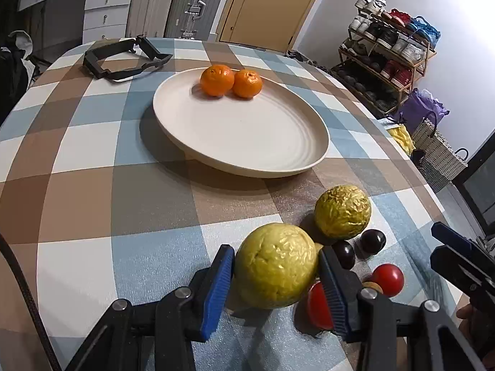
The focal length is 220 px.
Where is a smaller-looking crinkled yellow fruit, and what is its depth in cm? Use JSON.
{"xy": [342, 213], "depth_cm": 15.6}
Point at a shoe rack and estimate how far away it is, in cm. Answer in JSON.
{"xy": [418, 69], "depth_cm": 115.0}
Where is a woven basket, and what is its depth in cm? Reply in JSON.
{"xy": [442, 165], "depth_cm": 87.3}
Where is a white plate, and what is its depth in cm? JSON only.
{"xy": [272, 134], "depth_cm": 24.4}
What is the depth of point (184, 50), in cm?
33.4
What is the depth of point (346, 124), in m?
0.359
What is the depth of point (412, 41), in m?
1.004
